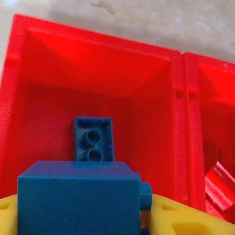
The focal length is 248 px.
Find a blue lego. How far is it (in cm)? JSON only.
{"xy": [73, 198], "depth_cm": 7.6}
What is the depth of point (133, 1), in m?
0.284
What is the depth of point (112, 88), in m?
0.223
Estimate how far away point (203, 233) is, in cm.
7.1
